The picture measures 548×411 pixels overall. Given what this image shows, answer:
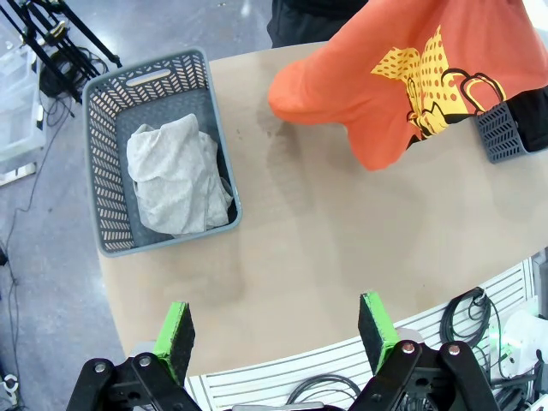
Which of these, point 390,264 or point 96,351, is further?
point 96,351

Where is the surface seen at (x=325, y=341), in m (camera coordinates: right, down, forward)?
(0.098, 0.249, 0.528)

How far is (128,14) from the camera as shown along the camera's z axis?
1.554 m

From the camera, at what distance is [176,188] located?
441 millimetres

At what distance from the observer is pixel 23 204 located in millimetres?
1371

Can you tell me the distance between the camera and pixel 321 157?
0.568 m

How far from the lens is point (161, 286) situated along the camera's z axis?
526mm

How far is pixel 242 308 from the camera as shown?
1.733 feet

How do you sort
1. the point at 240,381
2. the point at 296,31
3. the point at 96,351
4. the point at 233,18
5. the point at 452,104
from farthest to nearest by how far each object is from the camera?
the point at 233,18
the point at 96,351
the point at 296,31
the point at 240,381
the point at 452,104

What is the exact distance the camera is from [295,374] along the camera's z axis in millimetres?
651

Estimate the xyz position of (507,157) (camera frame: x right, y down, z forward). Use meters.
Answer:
(0.502, -0.103, 0.522)

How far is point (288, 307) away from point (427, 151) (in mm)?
420

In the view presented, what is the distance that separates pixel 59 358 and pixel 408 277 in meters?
1.761

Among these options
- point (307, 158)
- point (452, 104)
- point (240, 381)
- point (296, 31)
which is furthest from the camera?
point (296, 31)

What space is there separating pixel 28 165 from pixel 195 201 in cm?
159.6

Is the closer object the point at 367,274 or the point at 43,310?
the point at 367,274

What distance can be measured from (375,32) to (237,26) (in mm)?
1578

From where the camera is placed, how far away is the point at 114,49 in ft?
4.975

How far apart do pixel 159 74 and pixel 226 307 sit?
0.432m

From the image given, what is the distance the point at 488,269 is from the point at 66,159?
1.866 meters

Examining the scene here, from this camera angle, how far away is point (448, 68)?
230 mm

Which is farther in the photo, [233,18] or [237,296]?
[233,18]

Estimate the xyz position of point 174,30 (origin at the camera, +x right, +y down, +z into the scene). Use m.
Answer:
(-0.578, -1.027, 1.545)
